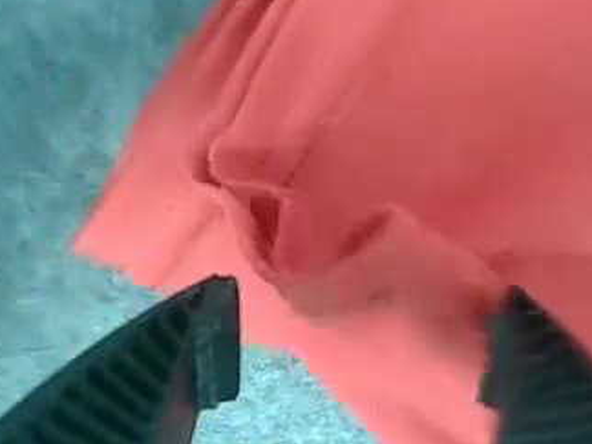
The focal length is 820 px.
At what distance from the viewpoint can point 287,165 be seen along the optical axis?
0.510 ft

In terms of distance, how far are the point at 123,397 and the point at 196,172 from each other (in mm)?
62

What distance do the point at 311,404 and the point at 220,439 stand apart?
26 millimetres

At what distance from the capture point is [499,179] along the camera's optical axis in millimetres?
161

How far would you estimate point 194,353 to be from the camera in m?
0.119

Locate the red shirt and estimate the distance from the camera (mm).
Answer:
(552, 39), 155 mm

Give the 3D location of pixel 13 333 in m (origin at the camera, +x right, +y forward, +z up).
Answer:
(-0.067, 0.199, -0.026)

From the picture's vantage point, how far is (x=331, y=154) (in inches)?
6.13

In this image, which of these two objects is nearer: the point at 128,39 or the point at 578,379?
the point at 578,379

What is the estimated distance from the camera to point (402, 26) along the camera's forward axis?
0.151 meters

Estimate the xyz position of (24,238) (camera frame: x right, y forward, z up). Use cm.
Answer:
(-6.1, 18.5, -0.4)

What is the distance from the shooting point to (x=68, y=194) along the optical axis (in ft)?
0.587

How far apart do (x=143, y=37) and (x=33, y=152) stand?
3.6 centimetres

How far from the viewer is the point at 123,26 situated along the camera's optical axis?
159mm

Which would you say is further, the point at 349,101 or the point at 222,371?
the point at 349,101

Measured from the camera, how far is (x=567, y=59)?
157 millimetres

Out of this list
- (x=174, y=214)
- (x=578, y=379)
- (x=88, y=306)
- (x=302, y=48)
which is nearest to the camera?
(x=578, y=379)
